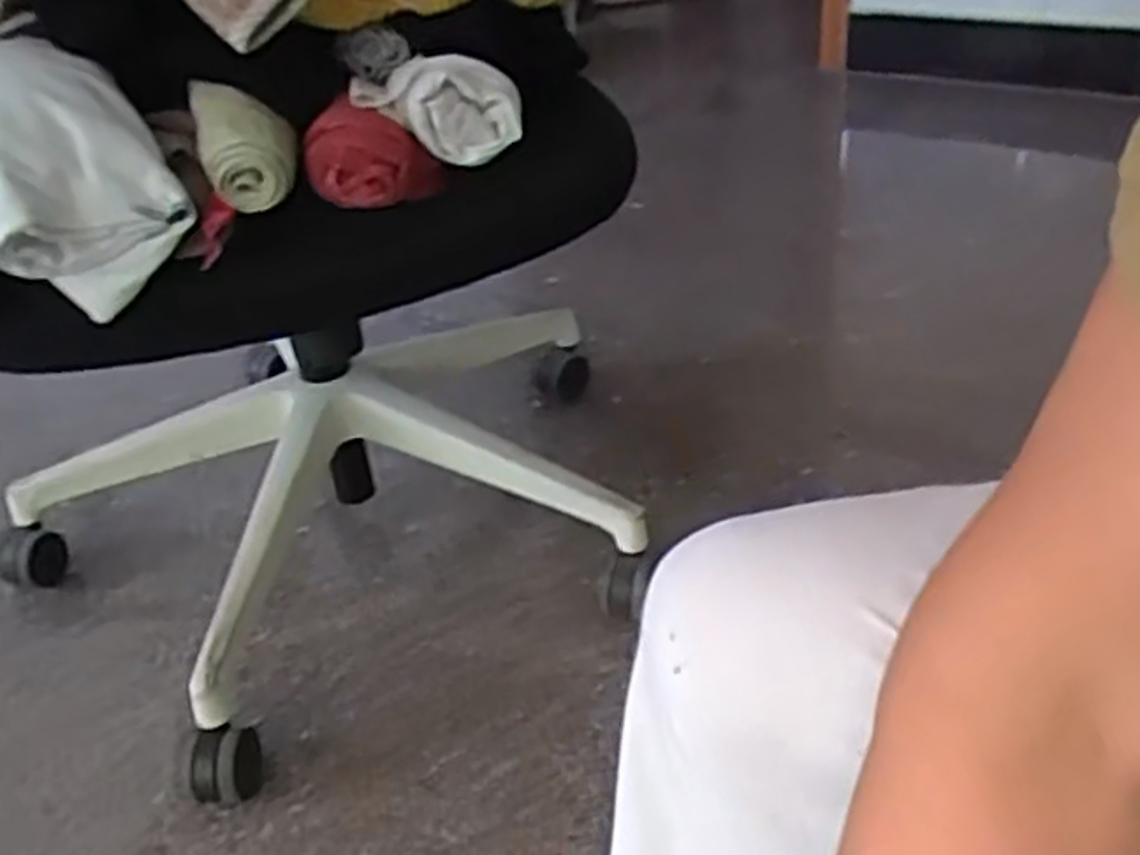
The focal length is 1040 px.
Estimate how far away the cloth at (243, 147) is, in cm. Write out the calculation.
Edge pixels: (240, 89), (240, 213)
Real size ~ 8.1 cm
Size in pixels = 213 - 89 = 124 px
Distance = focal length * real size / size in pixels = 1040 * 8.1 / 124 = 67.9 cm
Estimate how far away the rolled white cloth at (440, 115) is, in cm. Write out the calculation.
Edge pixels: (354, 78), (484, 164)
Real size ~ 10.6 cm
Size in pixels = sqrt((484 - 354)**2 + (164 - 78)**2) = 156 px
Distance = focal length * real size / size in pixels = 1040 * 10.6 / 156 = 70.7 cm
